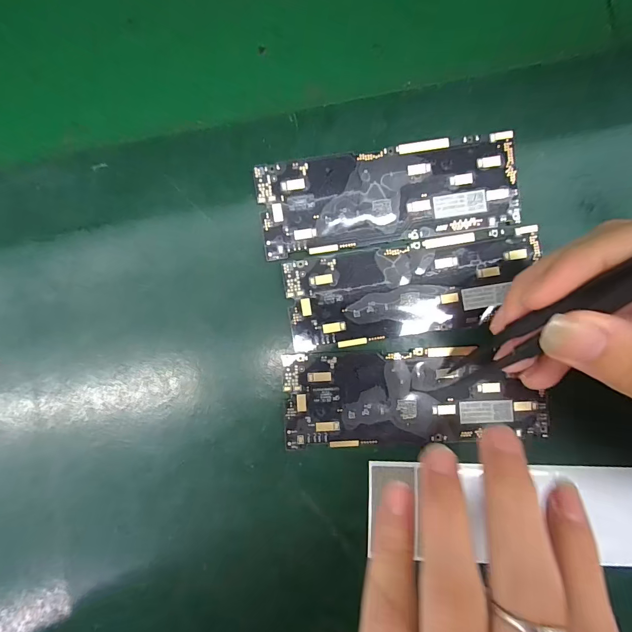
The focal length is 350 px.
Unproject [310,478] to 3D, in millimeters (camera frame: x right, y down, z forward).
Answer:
(-3, 78, 169)

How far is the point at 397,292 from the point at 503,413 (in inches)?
3.01

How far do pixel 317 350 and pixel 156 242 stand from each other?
96 millimetres

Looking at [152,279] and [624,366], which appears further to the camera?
[152,279]

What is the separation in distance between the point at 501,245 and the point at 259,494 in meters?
0.169

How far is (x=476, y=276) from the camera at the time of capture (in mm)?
171

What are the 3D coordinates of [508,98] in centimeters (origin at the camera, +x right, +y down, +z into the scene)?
(9.5, -10.7, 17.3)

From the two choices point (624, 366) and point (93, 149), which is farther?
point (93, 149)

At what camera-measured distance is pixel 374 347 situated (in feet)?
0.559

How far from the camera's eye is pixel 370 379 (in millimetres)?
170

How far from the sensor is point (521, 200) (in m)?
0.171

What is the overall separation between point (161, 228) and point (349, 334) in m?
0.107

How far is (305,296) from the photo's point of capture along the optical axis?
0.560 ft

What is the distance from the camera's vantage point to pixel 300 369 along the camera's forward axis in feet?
0.557

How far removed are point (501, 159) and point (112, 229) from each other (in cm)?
19.2

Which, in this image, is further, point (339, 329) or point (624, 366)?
point (339, 329)

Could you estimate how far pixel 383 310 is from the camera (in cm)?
17.1

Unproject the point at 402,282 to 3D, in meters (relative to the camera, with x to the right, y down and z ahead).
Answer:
(0.042, -0.017, 0.171)

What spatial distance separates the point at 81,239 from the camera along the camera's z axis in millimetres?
172

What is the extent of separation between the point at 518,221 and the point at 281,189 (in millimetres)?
117

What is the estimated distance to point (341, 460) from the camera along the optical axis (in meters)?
0.169
